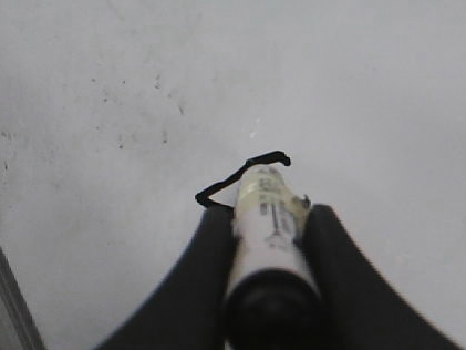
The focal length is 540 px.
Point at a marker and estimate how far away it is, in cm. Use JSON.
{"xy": [272, 302], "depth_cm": 8.6}
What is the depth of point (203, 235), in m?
0.10
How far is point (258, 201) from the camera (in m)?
0.12
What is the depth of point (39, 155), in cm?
26.6
